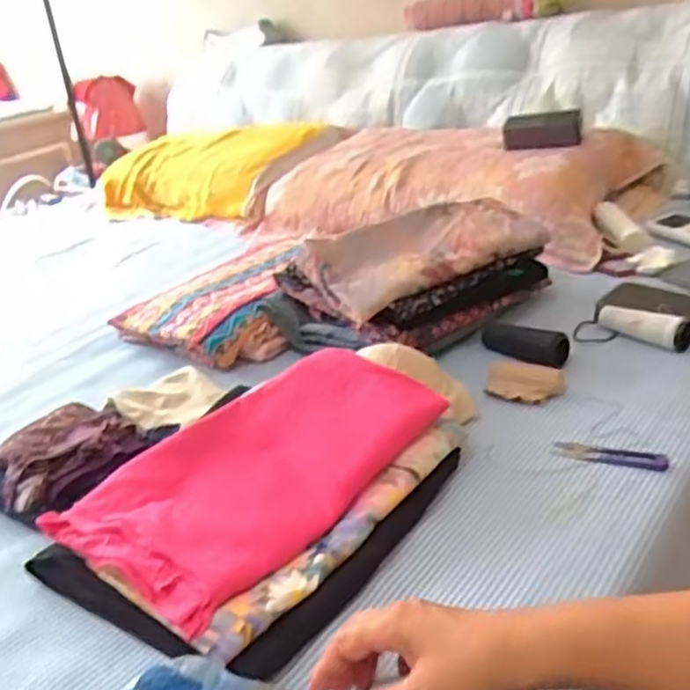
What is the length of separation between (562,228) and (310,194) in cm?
51.2

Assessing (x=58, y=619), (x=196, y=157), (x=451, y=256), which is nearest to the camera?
(x=58, y=619)

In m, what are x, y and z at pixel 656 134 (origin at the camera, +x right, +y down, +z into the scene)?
(0.561, -0.380, 1.254)

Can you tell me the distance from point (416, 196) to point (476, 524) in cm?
68.9

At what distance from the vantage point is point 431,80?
1.500m

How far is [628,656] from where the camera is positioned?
363 millimetres

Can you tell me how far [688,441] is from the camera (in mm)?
658

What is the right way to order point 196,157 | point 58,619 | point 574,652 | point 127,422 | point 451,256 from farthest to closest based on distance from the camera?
point 196,157 → point 451,256 → point 127,422 → point 58,619 → point 574,652

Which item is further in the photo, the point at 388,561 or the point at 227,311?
the point at 227,311

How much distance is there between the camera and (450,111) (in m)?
1.490

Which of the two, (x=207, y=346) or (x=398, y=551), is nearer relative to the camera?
(x=398, y=551)

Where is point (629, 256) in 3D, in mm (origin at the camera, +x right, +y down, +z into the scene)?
(409, -127, 998)

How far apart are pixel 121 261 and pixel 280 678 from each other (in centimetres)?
119.4

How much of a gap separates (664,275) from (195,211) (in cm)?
95.5

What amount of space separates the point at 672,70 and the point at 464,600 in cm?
103.5

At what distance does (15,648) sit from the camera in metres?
0.527

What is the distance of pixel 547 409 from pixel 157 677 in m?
0.453

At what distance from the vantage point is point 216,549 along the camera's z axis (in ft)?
1.752

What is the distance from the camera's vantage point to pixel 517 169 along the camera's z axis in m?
1.130

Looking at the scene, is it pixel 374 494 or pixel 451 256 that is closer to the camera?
pixel 374 494

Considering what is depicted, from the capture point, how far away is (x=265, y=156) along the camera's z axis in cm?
152.4

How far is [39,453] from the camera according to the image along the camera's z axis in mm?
688

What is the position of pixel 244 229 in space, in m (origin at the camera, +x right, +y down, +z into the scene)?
(-0.201, -0.231, 1.391)
